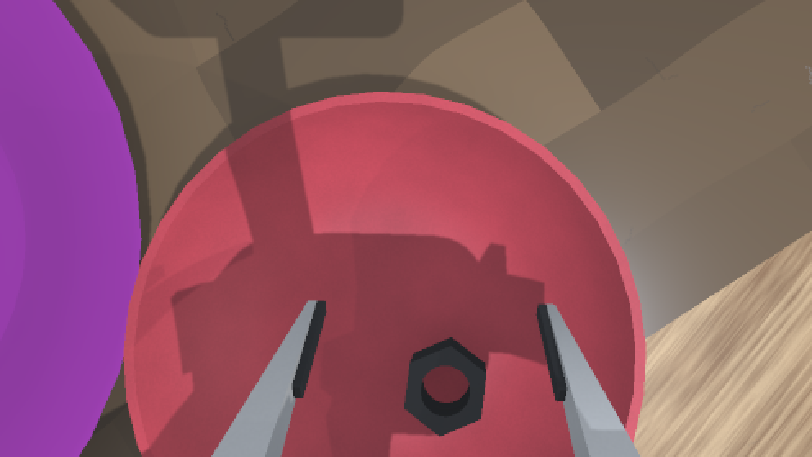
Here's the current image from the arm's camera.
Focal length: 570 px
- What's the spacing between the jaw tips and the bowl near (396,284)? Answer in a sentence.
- Measured from the fingertips, the bowl near (396,284) is 56 millimetres away.
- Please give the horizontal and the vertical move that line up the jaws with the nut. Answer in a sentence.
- Centering the claw on the nut means moving it 0 millimetres right and 58 millimetres down.
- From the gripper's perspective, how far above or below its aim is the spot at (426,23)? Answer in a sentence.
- In the gripper frame, the vertical correction needed to align with the spot at (426,23) is 53 millimetres up.
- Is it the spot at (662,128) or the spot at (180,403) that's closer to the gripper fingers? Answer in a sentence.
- From the fingertips, the nearer of the spot at (662,128) and the spot at (180,403) is the spot at (180,403).
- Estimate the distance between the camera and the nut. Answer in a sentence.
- The distance from the camera to the nut comes out to 194 millimetres.
